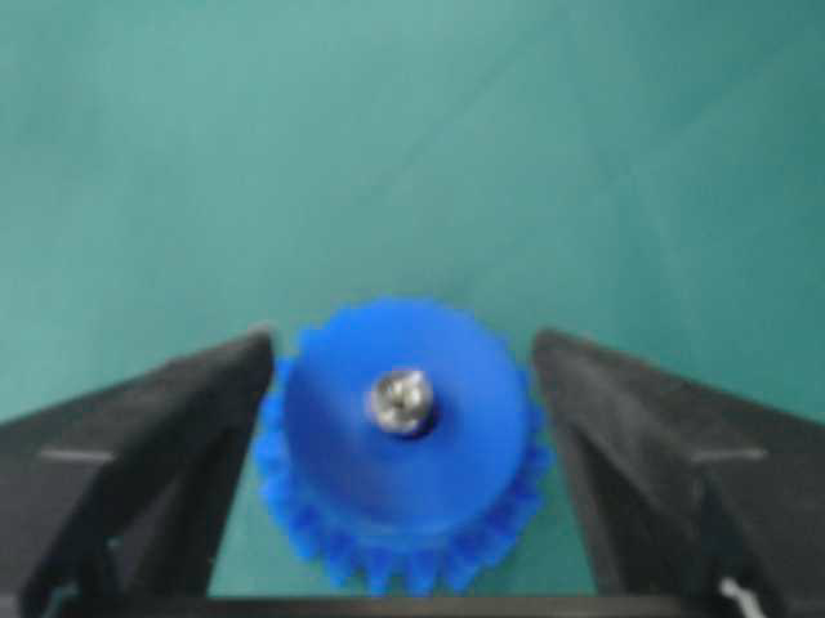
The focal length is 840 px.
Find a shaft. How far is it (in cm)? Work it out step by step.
Position in the image: (401, 401)
Edge pixels: (368, 403), (435, 403)
Size in the image = 435 - 368 = 67 px
Physical size ~ 1.3 cm
Distance from the camera = focal length * physical size / size in the image = 840 * 1.3 / 67 = 16.3 cm
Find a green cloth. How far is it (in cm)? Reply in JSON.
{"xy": [413, 129], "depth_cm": 24.8}
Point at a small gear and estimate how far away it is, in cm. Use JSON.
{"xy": [402, 439], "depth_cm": 16.4}
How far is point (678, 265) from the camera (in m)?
0.234
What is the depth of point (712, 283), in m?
0.233
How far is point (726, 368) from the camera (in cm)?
22.2
